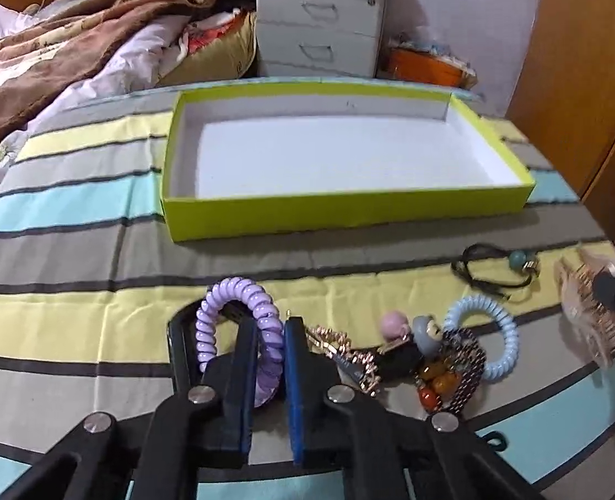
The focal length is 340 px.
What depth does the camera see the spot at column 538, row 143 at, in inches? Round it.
36 inches
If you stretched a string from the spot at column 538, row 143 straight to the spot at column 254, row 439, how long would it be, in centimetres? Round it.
121 centimetres
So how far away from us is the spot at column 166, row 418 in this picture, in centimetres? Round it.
6 centimetres
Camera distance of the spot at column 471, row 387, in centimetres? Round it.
13 centimetres
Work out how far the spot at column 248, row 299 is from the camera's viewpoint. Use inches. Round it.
5 inches
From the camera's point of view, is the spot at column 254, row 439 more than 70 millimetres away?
yep
